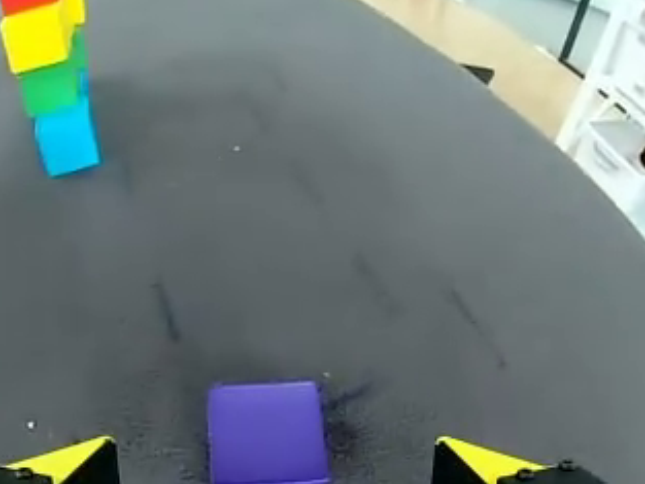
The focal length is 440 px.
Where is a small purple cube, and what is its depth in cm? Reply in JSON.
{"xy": [266, 425], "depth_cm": 10.8}
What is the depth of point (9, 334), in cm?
14.9
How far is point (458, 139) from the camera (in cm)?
25.0
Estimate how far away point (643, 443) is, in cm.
13.6
